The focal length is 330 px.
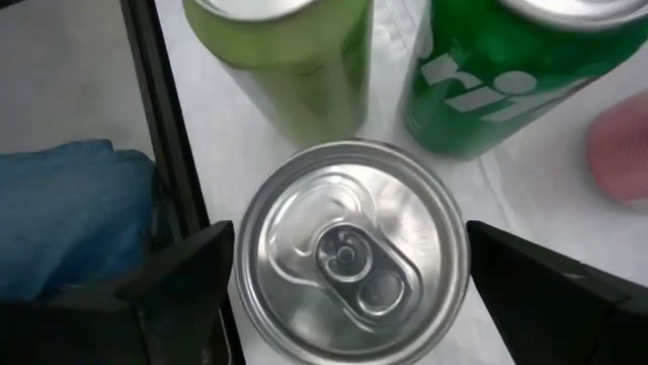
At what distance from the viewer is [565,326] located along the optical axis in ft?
0.21

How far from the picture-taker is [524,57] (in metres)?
0.09

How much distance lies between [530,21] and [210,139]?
0.20 meters

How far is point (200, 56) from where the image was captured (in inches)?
9.38

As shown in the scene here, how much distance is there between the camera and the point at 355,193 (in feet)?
0.28

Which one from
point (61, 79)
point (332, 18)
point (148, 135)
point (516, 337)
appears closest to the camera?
point (516, 337)

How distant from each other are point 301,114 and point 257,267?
82 millimetres

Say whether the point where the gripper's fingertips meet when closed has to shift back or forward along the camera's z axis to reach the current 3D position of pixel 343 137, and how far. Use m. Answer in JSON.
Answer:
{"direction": "forward", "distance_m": 0.096}

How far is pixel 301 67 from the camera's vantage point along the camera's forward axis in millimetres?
109

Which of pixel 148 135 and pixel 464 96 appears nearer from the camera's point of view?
pixel 464 96

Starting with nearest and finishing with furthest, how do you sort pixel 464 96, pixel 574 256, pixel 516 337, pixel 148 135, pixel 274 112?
pixel 516 337 → pixel 464 96 → pixel 274 112 → pixel 574 256 → pixel 148 135

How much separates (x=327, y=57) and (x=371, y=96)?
11.4cm

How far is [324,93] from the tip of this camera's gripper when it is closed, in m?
0.06

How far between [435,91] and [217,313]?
11.4cm

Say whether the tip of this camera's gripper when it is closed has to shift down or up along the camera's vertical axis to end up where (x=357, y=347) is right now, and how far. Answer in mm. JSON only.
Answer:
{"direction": "down", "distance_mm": 21}

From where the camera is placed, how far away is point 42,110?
89.1 cm

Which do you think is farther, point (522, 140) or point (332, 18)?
point (522, 140)

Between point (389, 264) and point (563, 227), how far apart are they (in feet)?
0.56

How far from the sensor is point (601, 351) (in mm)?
58

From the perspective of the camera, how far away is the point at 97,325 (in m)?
0.05

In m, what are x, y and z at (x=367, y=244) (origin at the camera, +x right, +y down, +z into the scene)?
(0.011, 0.015, 0.082)

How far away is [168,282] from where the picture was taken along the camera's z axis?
6.6 cm

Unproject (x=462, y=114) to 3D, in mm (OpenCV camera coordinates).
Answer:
(57, -28, 134)

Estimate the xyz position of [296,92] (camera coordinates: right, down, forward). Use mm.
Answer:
(-10, -35, 126)

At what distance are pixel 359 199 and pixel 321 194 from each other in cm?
1.0

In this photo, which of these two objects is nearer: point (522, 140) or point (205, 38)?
point (205, 38)

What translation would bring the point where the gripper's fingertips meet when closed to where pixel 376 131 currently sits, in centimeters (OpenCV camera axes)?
(2.4, -5.3, 10.6)
